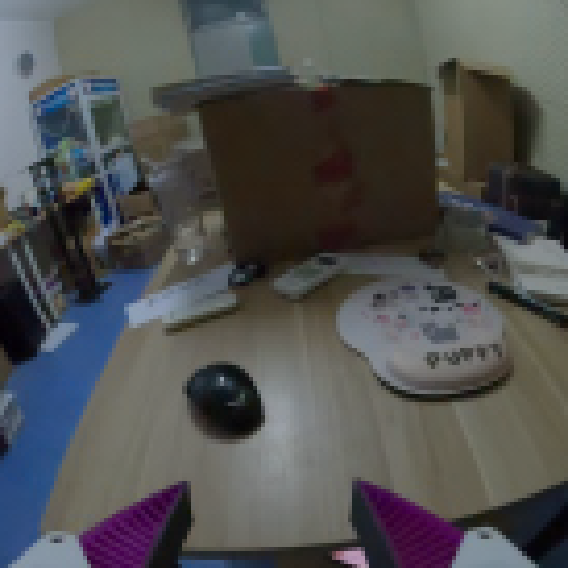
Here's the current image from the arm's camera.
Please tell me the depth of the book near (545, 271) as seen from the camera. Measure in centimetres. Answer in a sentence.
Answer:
The book near (545, 271) appears at a camera distance of 50.0 cm.
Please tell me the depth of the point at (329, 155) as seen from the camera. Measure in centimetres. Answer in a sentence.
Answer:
The point at (329, 155) appears at a camera distance of 59.4 cm.
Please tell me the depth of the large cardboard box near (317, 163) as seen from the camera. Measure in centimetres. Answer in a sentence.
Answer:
The large cardboard box near (317, 163) appears at a camera distance of 59.8 cm.
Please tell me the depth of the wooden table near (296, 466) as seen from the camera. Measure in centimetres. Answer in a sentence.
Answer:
The wooden table near (296, 466) appears at a camera distance of 28.9 cm.
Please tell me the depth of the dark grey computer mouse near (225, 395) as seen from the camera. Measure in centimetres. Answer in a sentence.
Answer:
The dark grey computer mouse near (225, 395) appears at a camera distance of 34.0 cm.
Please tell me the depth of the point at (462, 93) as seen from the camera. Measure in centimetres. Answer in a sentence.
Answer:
The point at (462, 93) appears at a camera distance of 176.0 cm.
